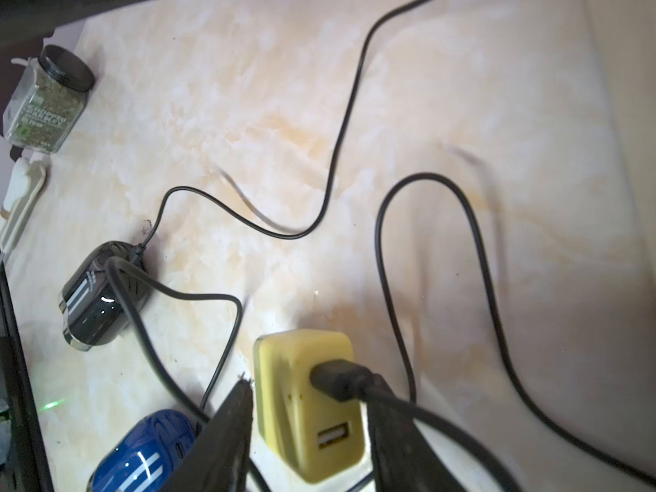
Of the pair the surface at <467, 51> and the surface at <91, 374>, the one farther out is the surface at <91, 374>.
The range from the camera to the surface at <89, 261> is 18.0 centimeters.
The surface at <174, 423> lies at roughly 15.3 centimeters from the camera.
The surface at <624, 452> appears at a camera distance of 9.1 centimeters.
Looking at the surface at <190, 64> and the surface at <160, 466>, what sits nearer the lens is the surface at <160, 466>.
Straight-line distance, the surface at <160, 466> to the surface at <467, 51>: 23.3 centimeters.
